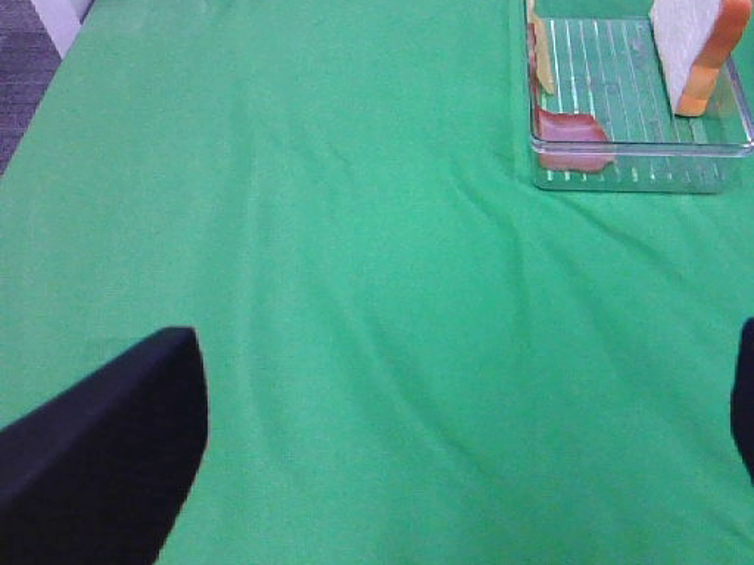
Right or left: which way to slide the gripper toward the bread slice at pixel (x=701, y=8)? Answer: For the bread slice at pixel (x=701, y=8), it's right.
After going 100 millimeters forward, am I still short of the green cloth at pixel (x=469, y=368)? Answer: Yes
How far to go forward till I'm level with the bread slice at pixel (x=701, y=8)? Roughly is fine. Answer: Estimated 37 centimeters.
